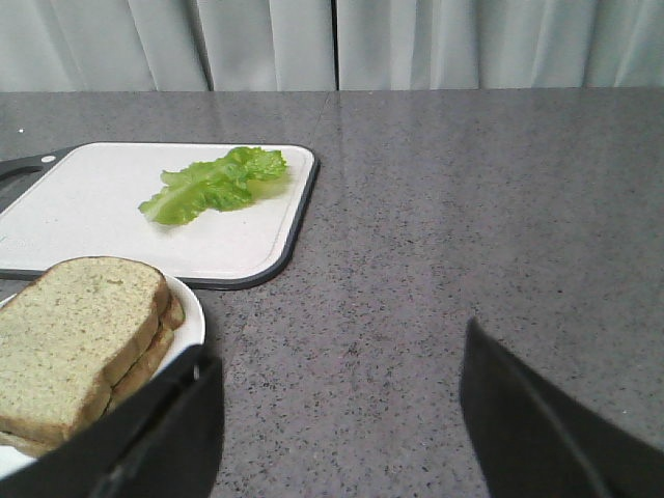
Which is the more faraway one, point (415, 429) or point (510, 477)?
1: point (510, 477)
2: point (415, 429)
2
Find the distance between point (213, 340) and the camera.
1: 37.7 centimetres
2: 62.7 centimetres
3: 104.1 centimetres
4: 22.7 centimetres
1
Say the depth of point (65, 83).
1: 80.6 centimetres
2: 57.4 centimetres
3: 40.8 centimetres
1
